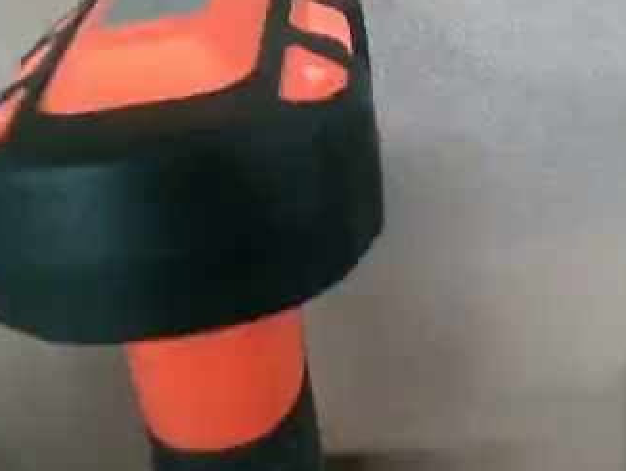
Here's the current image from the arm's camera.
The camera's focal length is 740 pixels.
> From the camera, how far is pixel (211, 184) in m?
0.099
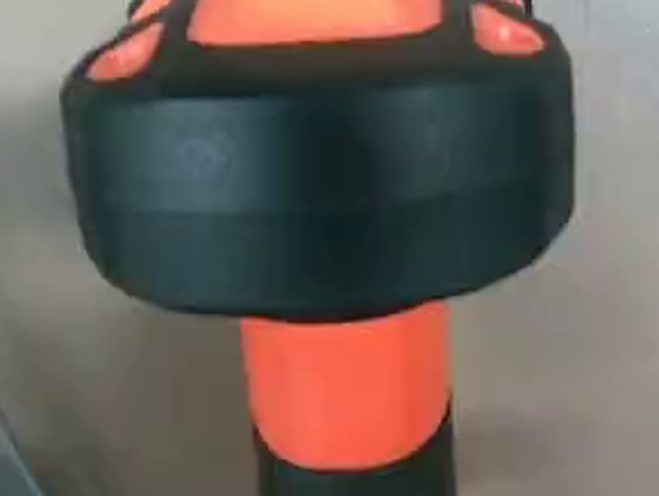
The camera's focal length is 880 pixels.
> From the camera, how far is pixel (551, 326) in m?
0.214
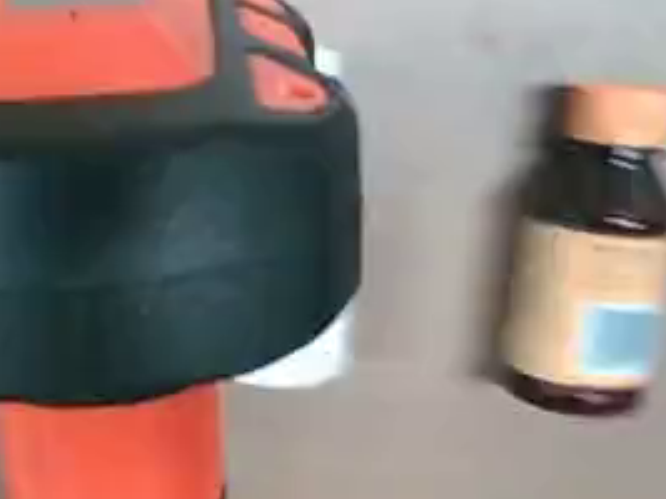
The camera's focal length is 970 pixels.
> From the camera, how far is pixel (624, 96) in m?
0.295
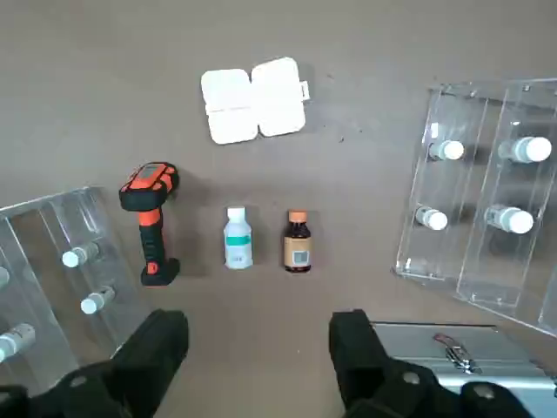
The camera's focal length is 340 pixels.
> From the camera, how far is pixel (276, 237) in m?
0.578
